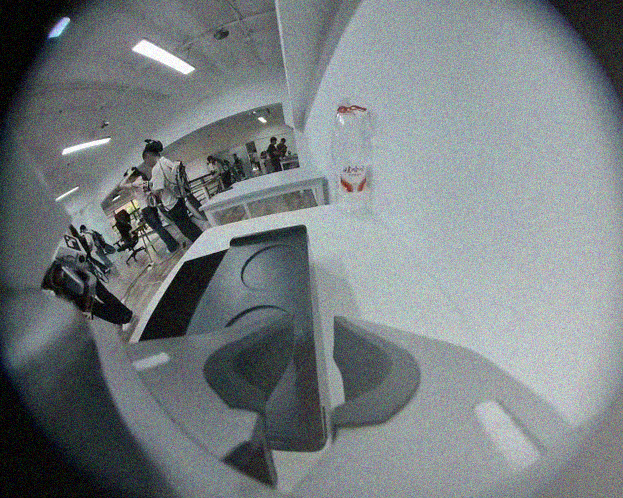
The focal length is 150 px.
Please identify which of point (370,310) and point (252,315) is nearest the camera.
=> point (252,315)
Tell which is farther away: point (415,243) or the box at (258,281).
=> point (415,243)
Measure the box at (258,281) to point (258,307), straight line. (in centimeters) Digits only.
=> 3.6
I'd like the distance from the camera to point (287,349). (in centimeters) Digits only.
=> 9.8
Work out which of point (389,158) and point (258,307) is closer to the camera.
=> point (258,307)
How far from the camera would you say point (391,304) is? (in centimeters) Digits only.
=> 18.5
